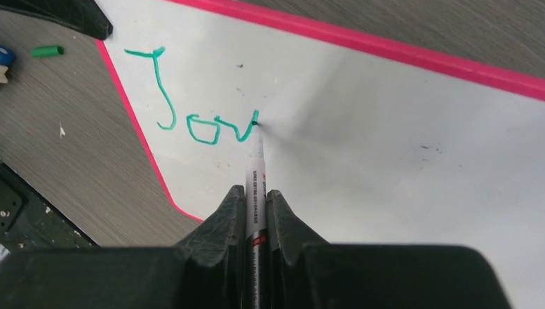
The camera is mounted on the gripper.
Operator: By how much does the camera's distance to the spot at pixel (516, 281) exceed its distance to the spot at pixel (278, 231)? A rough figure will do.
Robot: about 5 inches
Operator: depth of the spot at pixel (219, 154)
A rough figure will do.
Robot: about 9 inches
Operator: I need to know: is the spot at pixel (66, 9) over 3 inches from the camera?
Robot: yes
